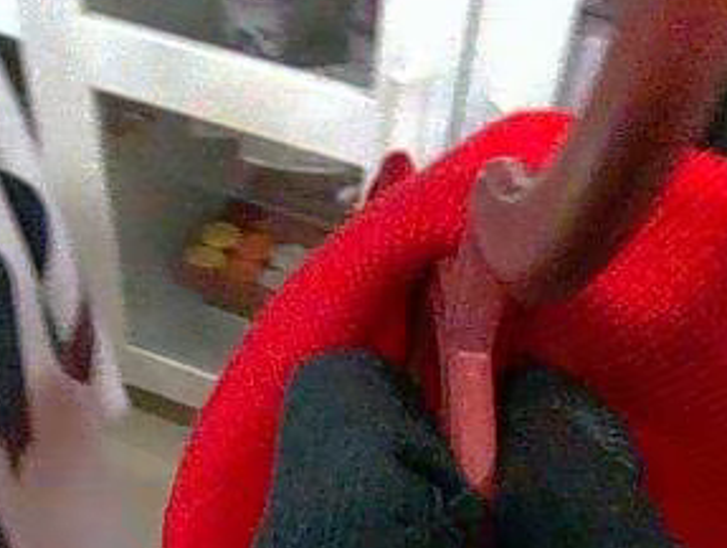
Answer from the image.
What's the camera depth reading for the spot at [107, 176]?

90.6 centimeters

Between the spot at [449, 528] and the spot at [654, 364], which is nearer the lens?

The spot at [449, 528]

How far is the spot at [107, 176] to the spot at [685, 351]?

85.5 centimeters

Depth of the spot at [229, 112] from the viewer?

79.4 centimeters

